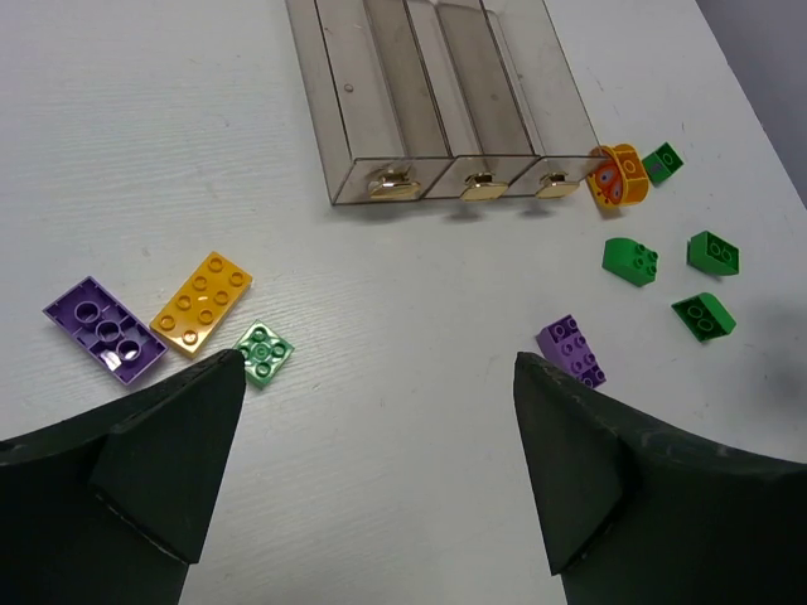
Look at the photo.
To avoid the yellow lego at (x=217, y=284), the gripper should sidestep right.
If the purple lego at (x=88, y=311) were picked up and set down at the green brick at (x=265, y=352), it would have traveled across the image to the right.
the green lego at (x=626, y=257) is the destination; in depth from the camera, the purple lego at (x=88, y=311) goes farther
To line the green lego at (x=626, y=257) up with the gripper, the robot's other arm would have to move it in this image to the left.
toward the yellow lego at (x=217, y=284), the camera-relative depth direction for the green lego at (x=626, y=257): closer
